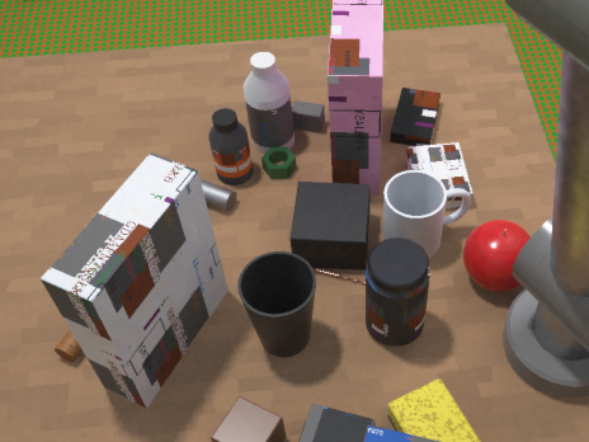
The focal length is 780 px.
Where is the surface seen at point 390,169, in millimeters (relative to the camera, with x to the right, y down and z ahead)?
(127, -68, 1032)

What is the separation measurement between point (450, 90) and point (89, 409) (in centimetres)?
64.4

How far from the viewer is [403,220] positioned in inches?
34.66

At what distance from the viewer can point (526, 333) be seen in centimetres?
82.7

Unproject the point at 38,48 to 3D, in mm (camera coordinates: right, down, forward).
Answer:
(-685, -464, 2214)

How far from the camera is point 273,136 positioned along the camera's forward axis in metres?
1.034

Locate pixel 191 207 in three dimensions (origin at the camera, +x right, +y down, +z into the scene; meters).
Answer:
(-0.100, -0.013, 0.780)

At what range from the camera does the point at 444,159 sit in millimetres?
1001

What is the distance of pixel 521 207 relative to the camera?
3.209 ft

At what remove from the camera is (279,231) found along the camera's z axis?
981mm

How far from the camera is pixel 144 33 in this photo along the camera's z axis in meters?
2.231

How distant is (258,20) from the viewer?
223.9 cm

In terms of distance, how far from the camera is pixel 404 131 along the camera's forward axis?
1046mm
